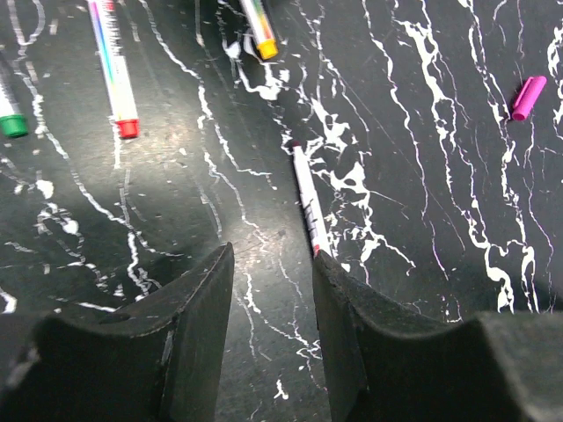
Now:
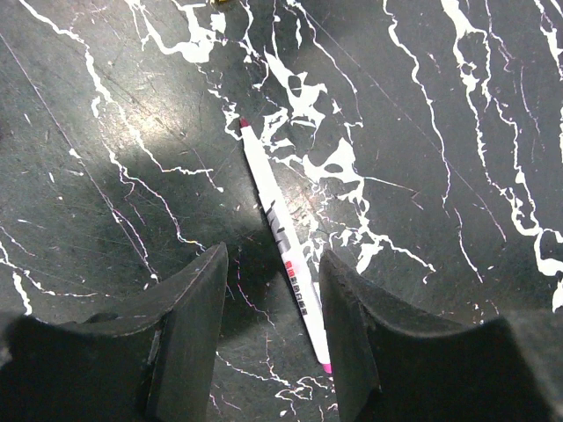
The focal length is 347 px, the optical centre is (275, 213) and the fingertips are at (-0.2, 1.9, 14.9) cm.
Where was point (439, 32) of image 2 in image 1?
[423, 96]
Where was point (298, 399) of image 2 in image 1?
[313, 358]
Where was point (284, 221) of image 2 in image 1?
[317, 214]
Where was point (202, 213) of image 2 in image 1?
[261, 203]
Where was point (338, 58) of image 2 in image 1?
[357, 107]
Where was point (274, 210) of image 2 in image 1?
[311, 206]
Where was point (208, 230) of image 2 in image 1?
[264, 217]
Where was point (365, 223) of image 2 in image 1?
[368, 224]
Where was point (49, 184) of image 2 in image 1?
[163, 171]
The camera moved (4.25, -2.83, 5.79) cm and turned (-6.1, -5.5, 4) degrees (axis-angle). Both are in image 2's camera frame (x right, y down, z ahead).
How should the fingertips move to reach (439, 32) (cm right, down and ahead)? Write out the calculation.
Match in image 1: (423, 96)
Lens distortion: small
With the camera's turn undone = (423, 96) rotated by (6.1, 5.5, -4) degrees = (461, 34)
Disparity in x = 461 - 439 = 22 px
Pixels from centre = 461 - 275 = 186 px
Depth = (focal length * move right - pixels from centre * move ahead) / disparity = (347 * 4.25 - 186 * 5.79) / 22 = (1474.75 - 1076.94) / 22 = 397.81 / 22 = 18.1 cm
Right of the camera ≈ 8.7 cm
Down from the camera ≈ -9.6 cm
Offset = (right, down, depth) - fingertips = (8.7, -9.6, 18.1) - (-0.2, 1.9, 14.9) = (8.9, -11.5, 3.2) cm
Would the fingertips close on that exact spot? no
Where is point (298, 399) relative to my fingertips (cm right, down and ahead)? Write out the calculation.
Match in image 1: (313, 358)
Lens distortion: small
With the camera's turn undone = (313, 358) rotated by (6.1, 5.5, -4) degrees = (354, 314)
Disparity in y = 314 - 399 = -85 px
Pixels from centre = 314 - 213 = 101 px
Depth = (focal length * move down - pixels from centre * move ahead) / disparity = (347 * (-2.83) - 101 * 5.79) / (-85) = (-982.01 - 584.79) / (-85) = -1566.8 / (-85) = 18.4 cm
Right of the camera = (x - centre x) * depth / focal length = (298 - 275) * 18.4 / 347 = 1.2 cm
Down from the camera = (y - centre y) * depth / focal length = (399 - 213) * 18.4 / 347 = 9.9 cm
Offset = (right, down, depth) - fingertips = (1.2, 9.9, 18.4) - (-0.2, 1.9, 14.9) = (1.4, 8.0, 3.5) cm
Would the fingertips close on that exact spot? no
